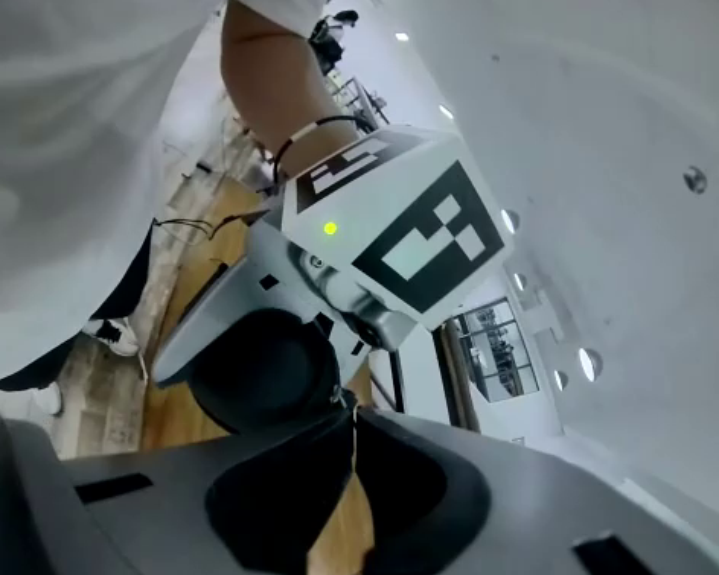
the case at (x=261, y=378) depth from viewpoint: 4.9 inches
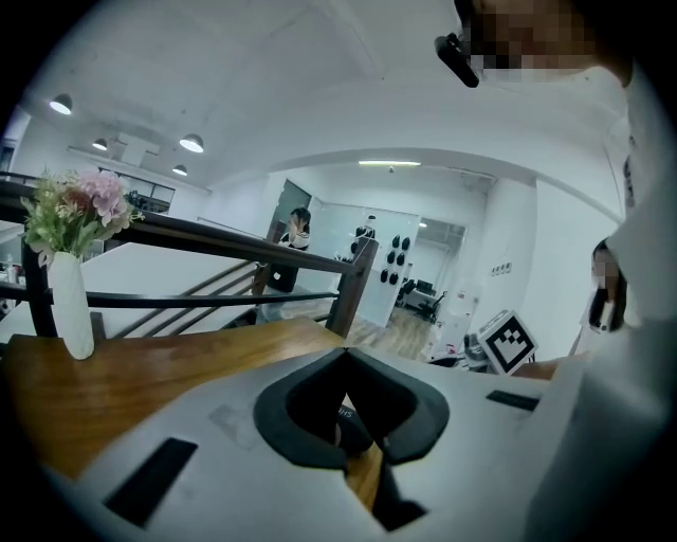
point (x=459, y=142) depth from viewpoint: 35.2 inches
